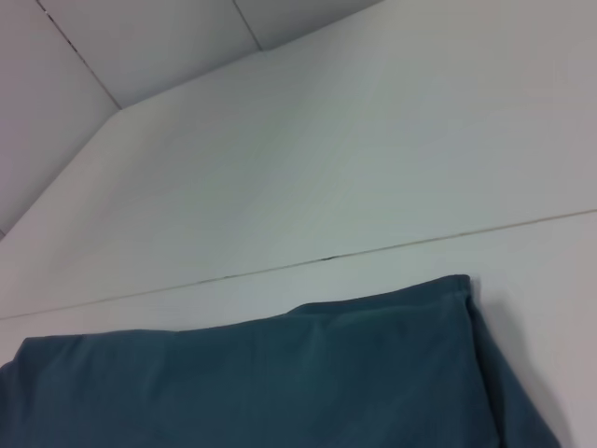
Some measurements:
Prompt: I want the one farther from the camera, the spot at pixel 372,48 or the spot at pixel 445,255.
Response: spot at pixel 372,48

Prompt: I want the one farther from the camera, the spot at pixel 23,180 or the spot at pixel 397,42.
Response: spot at pixel 23,180

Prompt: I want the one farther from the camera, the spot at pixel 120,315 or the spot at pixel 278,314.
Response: spot at pixel 120,315

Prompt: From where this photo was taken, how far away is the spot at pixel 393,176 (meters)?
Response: 0.514

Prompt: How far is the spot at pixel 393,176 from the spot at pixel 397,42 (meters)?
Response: 0.302

